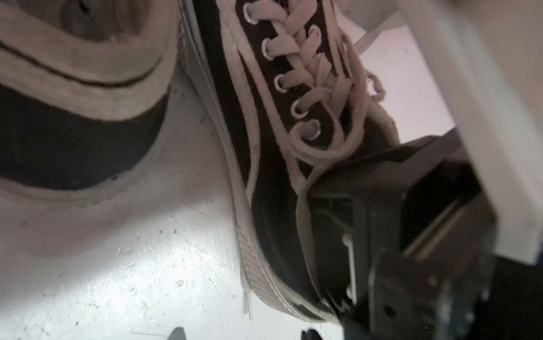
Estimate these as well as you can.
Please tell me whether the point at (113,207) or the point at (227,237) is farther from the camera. the point at (227,237)
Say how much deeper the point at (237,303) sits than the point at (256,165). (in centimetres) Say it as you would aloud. five centimetres
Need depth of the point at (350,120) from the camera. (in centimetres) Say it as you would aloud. thirteen centimetres
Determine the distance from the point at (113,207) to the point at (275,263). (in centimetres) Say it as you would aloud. eight centimetres
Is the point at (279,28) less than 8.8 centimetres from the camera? no
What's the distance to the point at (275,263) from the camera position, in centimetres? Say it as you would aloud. fourteen centimetres
